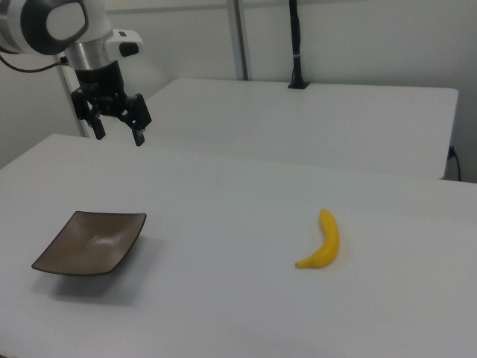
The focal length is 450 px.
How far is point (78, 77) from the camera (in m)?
0.782
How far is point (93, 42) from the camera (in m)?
0.729
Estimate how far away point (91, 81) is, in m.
0.772
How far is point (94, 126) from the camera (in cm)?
88.1
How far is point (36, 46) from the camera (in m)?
0.638
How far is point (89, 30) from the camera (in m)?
0.717
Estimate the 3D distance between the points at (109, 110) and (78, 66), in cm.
10.1
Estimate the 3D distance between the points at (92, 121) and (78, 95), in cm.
5.6
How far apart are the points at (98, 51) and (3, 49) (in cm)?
13.9
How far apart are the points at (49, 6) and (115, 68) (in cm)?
17.7
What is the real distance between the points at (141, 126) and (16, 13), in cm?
27.8
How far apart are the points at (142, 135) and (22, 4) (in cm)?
31.2
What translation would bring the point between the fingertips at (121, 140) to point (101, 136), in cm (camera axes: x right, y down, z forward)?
-4.2, -1.0, 1.1
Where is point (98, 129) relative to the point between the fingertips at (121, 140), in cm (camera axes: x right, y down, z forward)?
-4.4, -2.2, 0.0
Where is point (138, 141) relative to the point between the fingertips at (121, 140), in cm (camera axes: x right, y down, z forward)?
4.1, 0.4, -3.0
